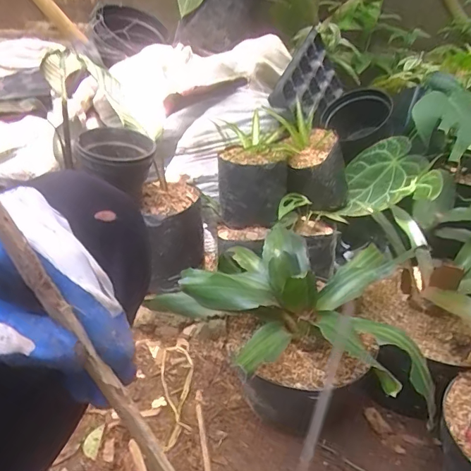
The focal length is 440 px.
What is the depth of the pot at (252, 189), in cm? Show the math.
Edges: (223, 150), (224, 222)
Real size ~ 13.5 cm
Apparent size = sqrt((224 - 223)**2 + (222 - 150)**2) = 72 px
Distance = focal length * real size / apparent size = 440 * 13.5 / 72 = 82.5 cm
